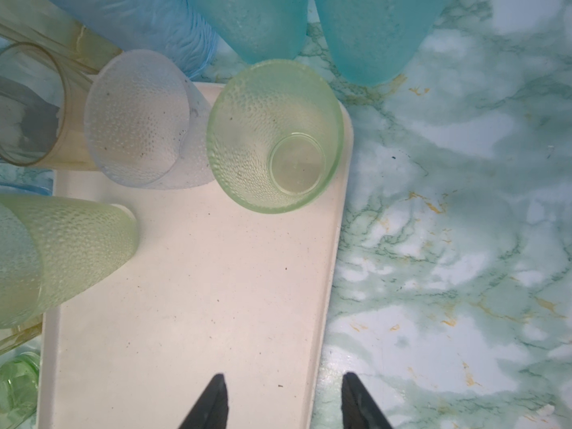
Input: Measured from the gripper's fingertips, which is farther: the pale blue tumbler at <161, 25> or the dimpled teal tumbler at <375, 32>?
Output: The pale blue tumbler
Input: Is the pale green tumbler at <35, 248> outside the sphere of radius 20 inches centered on the gripper fingertips? Yes or no?
Output: No
Input: Considering only the image's vertical axis, to reach the tray at <214, 302>, which way does the dimpled teal tumbler at <375, 32> need to move?
Output: Down
Input: Where the tray at <214, 302> is the reference, is the dimpled teal tumbler at <375, 32> right or left of it in the photo?
Output: Right
Input: The dimpled teal tumbler at <375, 32> is fixed in place. Closer to the camera or farther from it: which way does the tray at <214, 302> have to go to reach it?
Output: Closer
